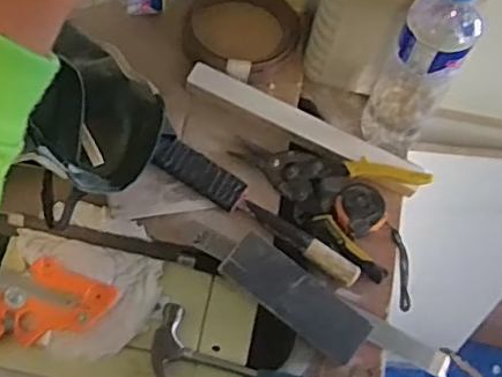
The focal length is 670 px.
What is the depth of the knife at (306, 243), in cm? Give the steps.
Edge pixels: (242, 200), (357, 282)
Real size parallel to the image plane ≈ 16.7 cm
Apparent size = √((357 - 242)² + (282 - 200)²) = 141 px
Depth = focal length × real size / apparent size = 670 × 16.7 / 141 = 79.4 cm
